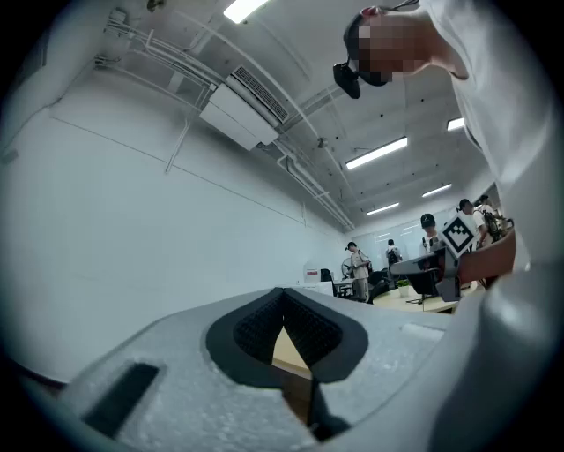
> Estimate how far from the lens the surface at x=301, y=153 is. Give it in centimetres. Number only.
236.7
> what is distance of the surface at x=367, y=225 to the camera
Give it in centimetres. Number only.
507.9
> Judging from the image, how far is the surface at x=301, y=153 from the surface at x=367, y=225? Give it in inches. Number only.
175.8
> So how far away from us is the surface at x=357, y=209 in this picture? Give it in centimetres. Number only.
535.4
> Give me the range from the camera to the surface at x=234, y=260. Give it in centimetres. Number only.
141.6
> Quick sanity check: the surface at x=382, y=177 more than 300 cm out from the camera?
Yes.
